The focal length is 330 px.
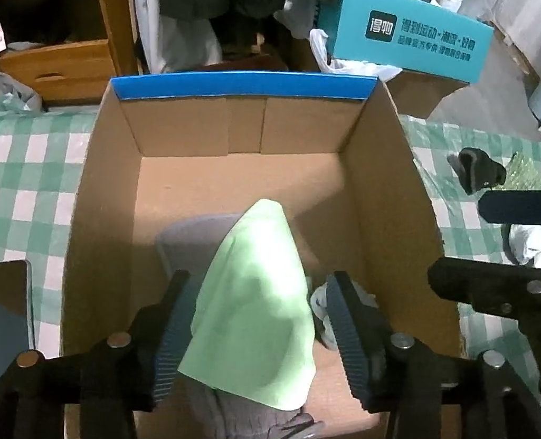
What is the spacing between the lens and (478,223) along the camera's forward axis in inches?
13.48

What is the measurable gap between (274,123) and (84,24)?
86.8 cm

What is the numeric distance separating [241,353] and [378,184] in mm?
170

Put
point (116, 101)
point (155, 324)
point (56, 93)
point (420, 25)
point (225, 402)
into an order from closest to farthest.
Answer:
point (155, 324) → point (225, 402) → point (116, 101) → point (420, 25) → point (56, 93)

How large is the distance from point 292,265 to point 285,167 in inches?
4.41

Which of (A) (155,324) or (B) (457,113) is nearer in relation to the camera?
(A) (155,324)

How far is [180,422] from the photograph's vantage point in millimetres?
219

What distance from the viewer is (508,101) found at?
105.0 cm

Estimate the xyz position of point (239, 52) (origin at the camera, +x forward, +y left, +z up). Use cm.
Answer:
(74.1, 7.6, 42.2)

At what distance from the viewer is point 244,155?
1.060 ft

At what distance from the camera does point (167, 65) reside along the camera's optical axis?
2.063 ft

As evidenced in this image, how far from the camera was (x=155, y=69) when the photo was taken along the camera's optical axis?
2.014 feet

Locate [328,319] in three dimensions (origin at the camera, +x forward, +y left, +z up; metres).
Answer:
(0.227, -0.042, -0.073)

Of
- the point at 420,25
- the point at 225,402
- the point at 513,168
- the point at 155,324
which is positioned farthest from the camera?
the point at 420,25

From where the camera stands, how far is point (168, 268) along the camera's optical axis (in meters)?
0.25

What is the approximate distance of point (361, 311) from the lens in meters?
0.10

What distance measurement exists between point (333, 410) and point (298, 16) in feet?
2.01

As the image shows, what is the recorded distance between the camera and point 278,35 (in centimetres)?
73.0

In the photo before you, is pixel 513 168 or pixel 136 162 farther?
pixel 513 168

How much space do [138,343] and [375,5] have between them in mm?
531

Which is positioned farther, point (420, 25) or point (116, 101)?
point (420, 25)

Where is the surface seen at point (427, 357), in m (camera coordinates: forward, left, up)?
(0.073, -0.042, -0.037)

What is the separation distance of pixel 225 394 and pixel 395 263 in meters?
0.16
